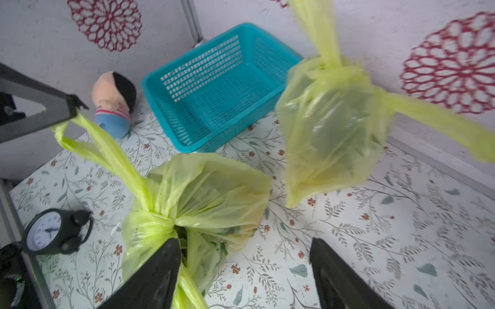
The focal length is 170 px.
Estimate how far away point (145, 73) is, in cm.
63.4
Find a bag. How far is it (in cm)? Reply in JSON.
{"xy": [336, 112], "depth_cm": 21.4}
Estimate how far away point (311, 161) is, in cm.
25.7
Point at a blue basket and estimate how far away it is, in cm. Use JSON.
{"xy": [210, 93], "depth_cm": 54.2}
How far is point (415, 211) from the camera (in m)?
0.354
